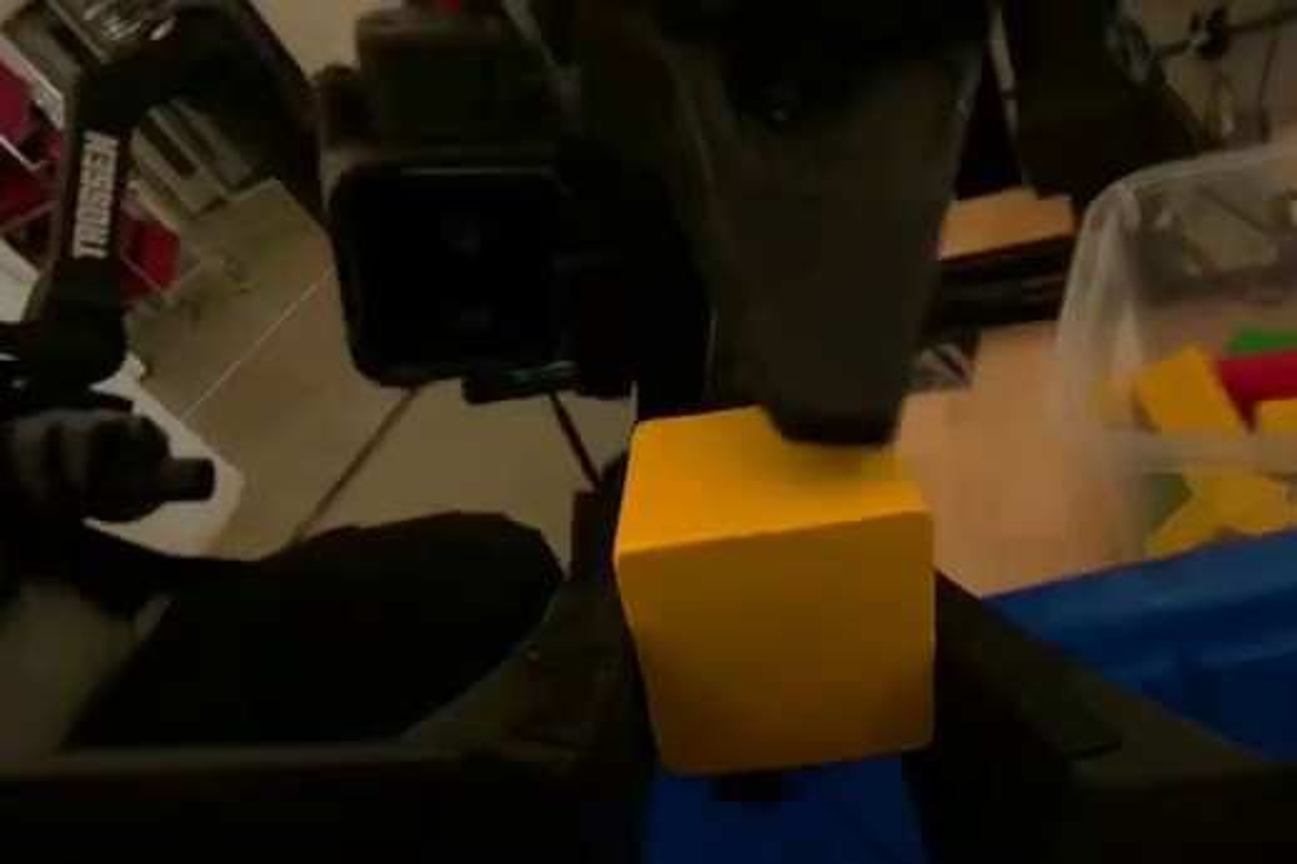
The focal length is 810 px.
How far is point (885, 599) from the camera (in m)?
0.080
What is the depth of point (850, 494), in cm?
8.0
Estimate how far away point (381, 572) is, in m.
0.698
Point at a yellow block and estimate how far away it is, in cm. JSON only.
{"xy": [769, 554], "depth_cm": 7.8}
